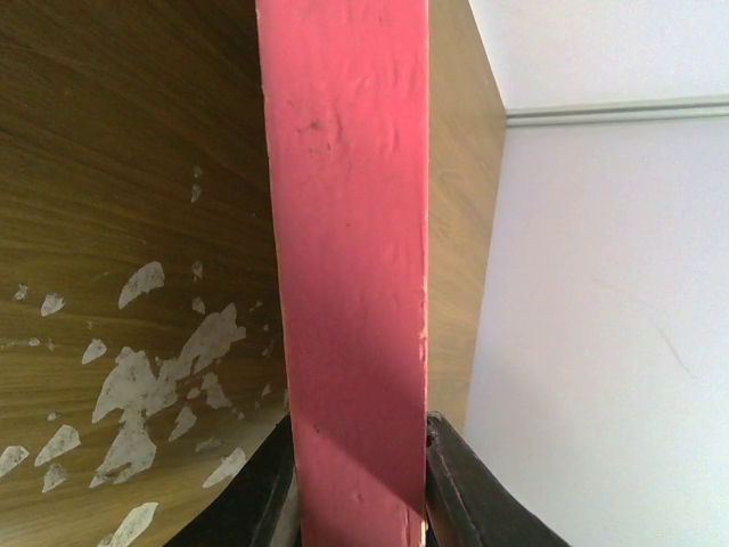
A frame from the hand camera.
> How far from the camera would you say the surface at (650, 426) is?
approx. 70.3cm
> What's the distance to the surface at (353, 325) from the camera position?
approx. 6.0cm
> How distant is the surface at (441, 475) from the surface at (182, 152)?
approx. 20.3cm
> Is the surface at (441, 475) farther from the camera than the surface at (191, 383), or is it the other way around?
the surface at (191, 383)
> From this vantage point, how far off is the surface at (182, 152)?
approx. 21.6cm
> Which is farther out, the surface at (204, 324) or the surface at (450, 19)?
the surface at (450, 19)
